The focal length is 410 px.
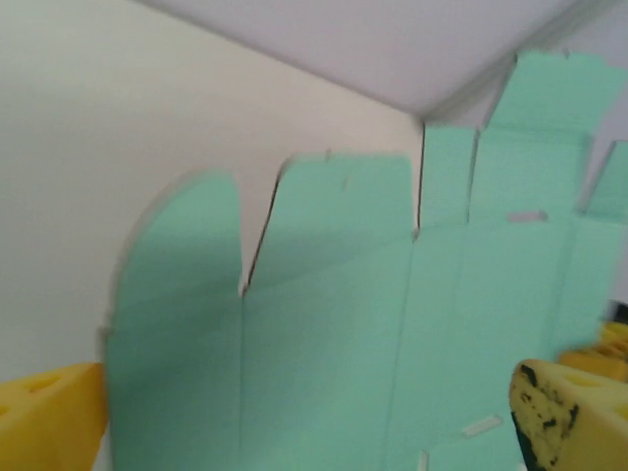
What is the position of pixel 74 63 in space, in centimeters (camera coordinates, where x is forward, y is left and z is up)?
(33.4, 20.3, 14.6)

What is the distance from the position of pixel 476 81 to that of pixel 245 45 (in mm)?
513

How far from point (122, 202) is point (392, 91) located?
1.966 ft

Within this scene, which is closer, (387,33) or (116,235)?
(116,235)

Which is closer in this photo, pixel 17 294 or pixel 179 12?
pixel 17 294

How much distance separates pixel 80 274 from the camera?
10.41 inches

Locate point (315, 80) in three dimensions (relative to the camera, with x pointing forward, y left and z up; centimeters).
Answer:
(61.9, -0.1, 23.8)

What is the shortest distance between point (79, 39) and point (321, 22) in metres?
0.317

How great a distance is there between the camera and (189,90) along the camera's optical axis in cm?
41.7

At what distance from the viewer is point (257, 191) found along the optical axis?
1.374ft

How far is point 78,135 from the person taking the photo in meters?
0.307

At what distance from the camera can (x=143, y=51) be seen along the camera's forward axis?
397 mm

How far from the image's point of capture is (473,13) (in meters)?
0.643

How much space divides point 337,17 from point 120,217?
0.419 meters

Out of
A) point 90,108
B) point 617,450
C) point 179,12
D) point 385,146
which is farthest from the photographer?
point 385,146

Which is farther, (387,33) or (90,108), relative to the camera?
(387,33)

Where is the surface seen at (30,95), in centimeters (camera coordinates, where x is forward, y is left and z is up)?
(29.5, 21.3, 10.5)

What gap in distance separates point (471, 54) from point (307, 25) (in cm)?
36.2

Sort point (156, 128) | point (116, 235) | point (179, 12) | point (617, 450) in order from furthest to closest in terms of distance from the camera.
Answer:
point (179, 12), point (156, 128), point (116, 235), point (617, 450)

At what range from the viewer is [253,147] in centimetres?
44.6

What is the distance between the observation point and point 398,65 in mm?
698

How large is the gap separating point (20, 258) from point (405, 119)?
72.3 centimetres

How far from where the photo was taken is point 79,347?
0.805 feet
